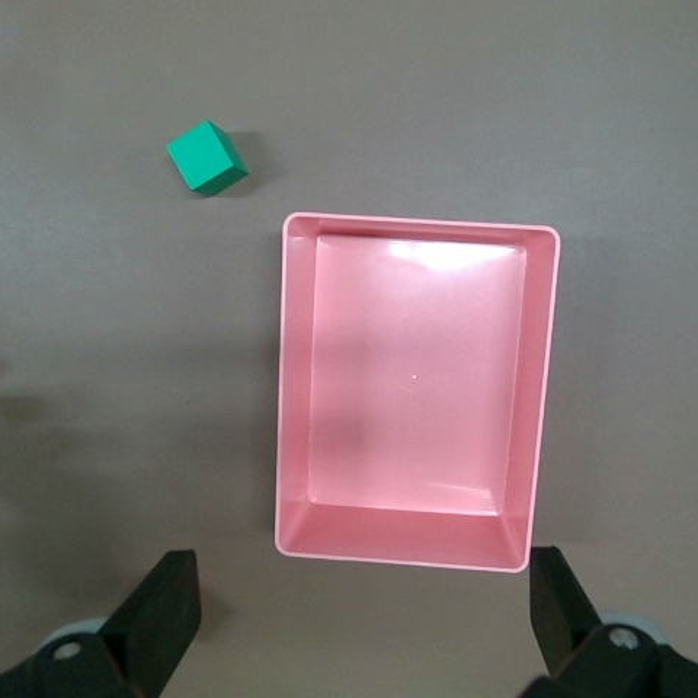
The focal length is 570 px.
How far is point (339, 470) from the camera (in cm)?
63.2
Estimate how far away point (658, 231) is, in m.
0.581
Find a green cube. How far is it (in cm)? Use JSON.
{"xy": [205, 159], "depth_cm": 54.2}
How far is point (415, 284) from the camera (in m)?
0.598
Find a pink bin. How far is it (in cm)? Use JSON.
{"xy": [413, 394], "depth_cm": 61.5}
